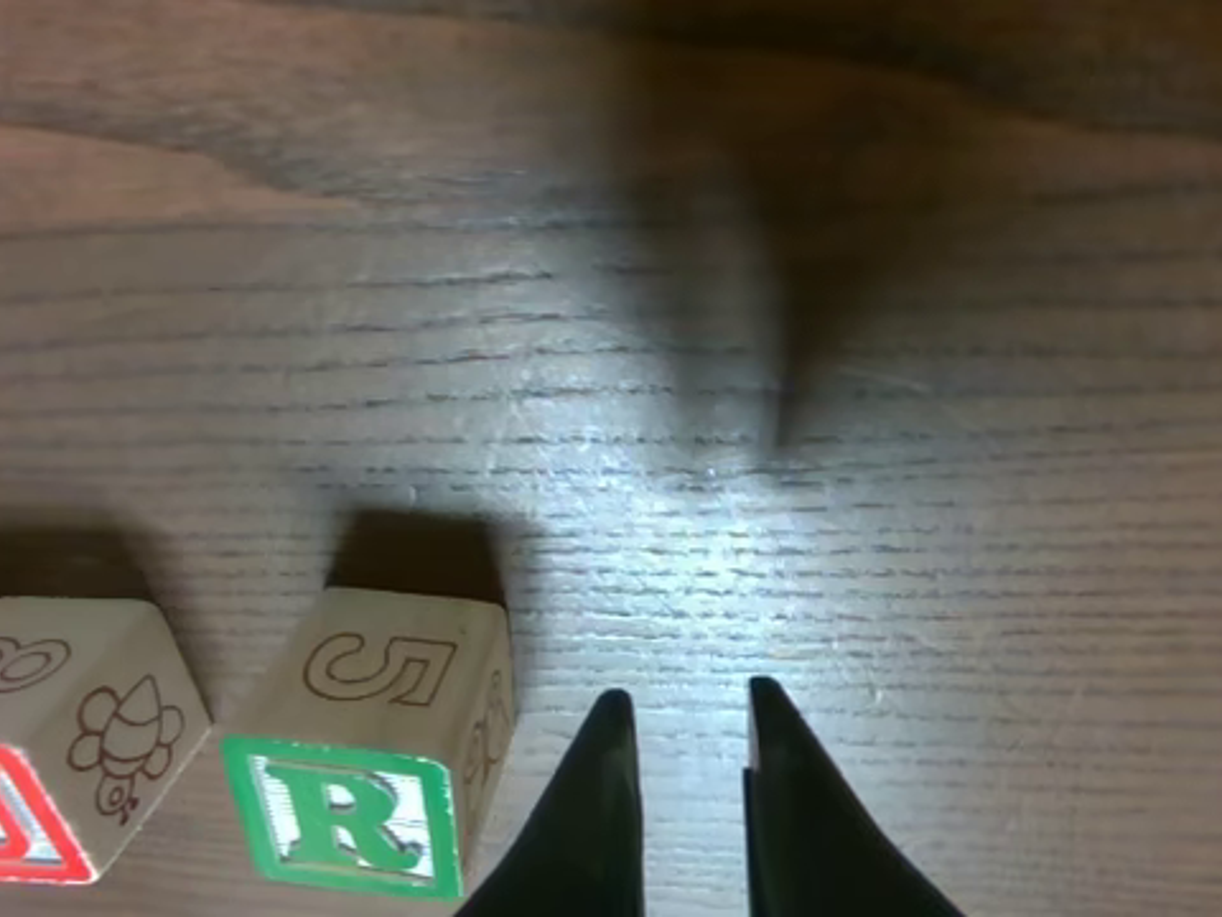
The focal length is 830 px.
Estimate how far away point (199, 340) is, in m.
0.110
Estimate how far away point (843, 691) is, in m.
0.129
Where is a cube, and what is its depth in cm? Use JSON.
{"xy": [362, 750], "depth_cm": 10.2}
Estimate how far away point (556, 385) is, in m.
0.109
